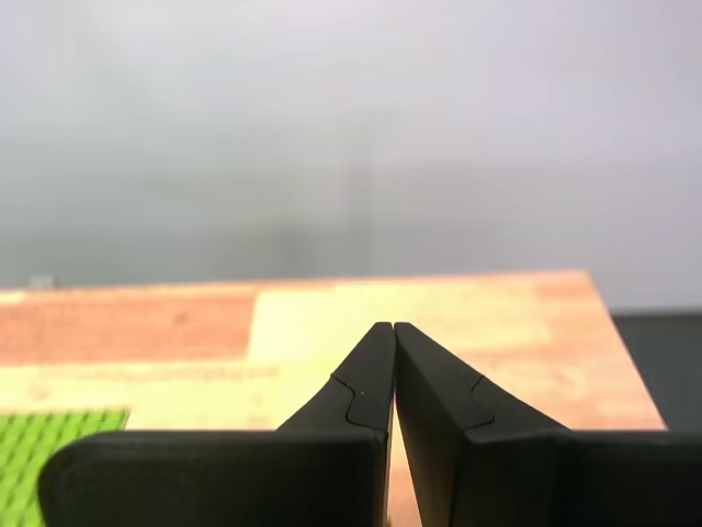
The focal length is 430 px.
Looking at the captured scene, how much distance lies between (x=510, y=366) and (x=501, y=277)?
10.9 centimetres

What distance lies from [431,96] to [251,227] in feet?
1.801

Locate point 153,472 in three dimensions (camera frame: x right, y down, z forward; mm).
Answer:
(-17, 17, 35)

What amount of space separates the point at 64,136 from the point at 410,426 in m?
1.077

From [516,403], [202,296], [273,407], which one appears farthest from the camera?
[202,296]

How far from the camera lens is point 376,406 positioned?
64 mm

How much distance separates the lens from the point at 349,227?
3.691 ft

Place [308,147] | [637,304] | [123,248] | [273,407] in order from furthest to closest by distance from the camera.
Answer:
[637,304]
[123,248]
[308,147]
[273,407]

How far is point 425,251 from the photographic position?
1191mm

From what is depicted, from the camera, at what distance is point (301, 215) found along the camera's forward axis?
1093 mm

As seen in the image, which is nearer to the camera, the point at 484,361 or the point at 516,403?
the point at 516,403

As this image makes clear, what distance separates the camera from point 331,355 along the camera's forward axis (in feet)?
1.361

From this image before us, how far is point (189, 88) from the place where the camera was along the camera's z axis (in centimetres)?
84.1

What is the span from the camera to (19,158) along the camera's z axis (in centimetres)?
93.7

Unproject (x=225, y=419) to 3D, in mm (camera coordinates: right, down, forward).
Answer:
(-116, 136, 375)

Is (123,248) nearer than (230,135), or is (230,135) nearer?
(230,135)

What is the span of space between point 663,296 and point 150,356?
1.469 meters

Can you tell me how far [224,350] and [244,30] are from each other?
0.612m

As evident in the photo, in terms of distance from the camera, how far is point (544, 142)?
0.940 meters

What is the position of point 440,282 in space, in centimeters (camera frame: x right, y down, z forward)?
(8.9, 2.1, 47.2)

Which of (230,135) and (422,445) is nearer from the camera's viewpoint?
(422,445)

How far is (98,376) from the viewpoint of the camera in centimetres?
40.5

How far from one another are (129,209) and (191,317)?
29.38 inches
